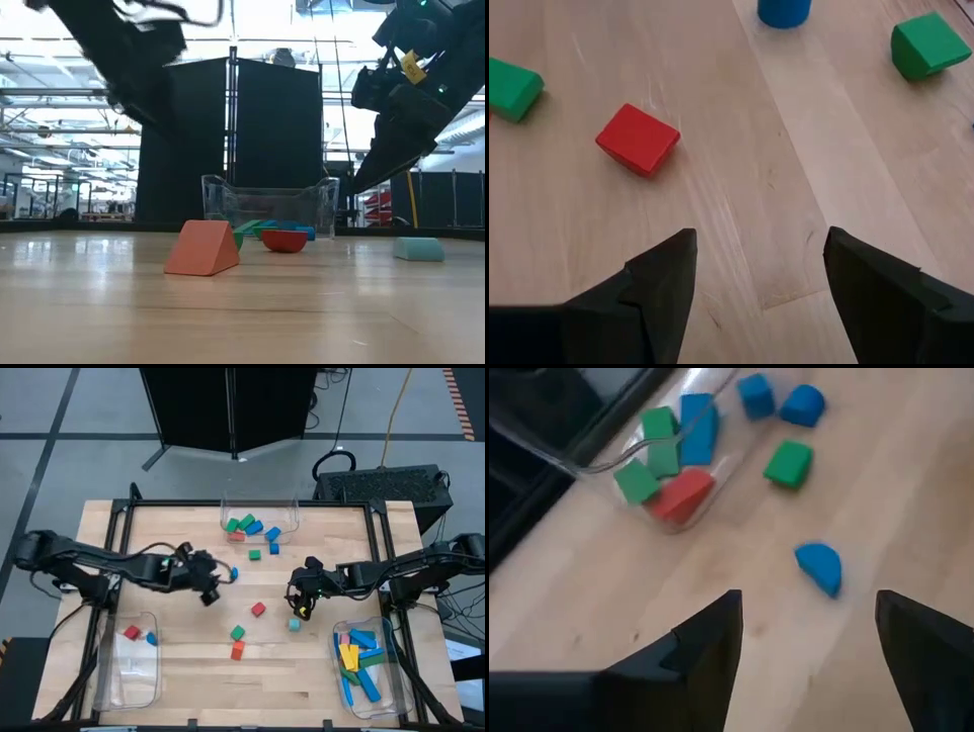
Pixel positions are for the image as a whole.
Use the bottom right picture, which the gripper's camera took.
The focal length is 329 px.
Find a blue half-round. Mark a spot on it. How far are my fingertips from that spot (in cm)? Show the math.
Where the fingertips would meet: at (808, 611), depth ≈ 11.0 cm
Blue half-round: at (819, 566), depth ≈ 22.2 cm
Forward = object depth - fingertip depth = 22.2 - 11.0 = 11.2 cm
Right of the fingertips ≈ 1.8 cm
Down from the fingertips ≈ -1.0 cm
Straight-line distance = sqrt(forward^2 + right^2 + down^2) = sqrt(11.2^2 + 1.8^2 + (-1.0)^2) = 11.4 cm
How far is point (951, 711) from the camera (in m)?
0.067
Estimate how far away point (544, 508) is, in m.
0.319
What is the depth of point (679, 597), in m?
0.263
